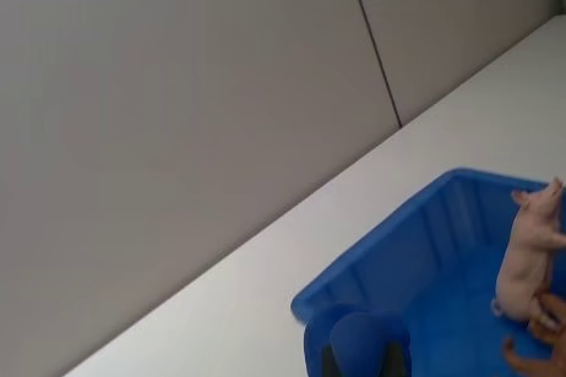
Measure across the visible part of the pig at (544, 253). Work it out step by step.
Actual span ≈ 9.0 cm
Endpoints: (532, 319), (558, 179)
Span in pixels = √((558 - 532)² + (319 - 179)²) = 142 px
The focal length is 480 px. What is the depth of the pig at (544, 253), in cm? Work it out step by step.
Depth = focal length × actual span / span in pixels = 480 × 9.0 / 142 = 30.4 cm
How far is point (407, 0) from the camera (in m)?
0.642
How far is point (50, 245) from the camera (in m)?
0.433
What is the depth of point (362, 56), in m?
0.613
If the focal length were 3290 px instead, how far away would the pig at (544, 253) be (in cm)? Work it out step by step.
Depth = focal length × actual span / span in pixels = 3290 × 9.0 / 142 = 208.5 cm
